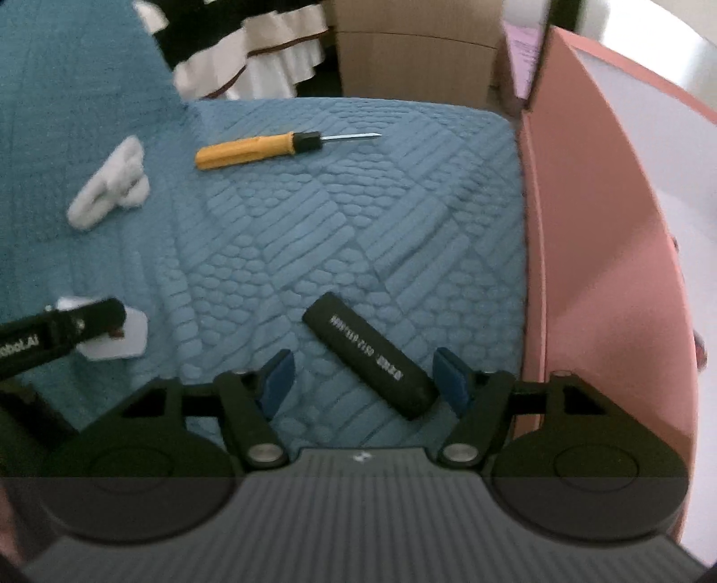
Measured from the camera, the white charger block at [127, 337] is 167 mm away.
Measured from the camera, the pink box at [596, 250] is 108 mm away.
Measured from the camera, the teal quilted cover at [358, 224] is 227 mm away.
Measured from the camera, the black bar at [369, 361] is 169 mm away.
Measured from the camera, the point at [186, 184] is 261 mm away.
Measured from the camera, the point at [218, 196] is 250 mm away.
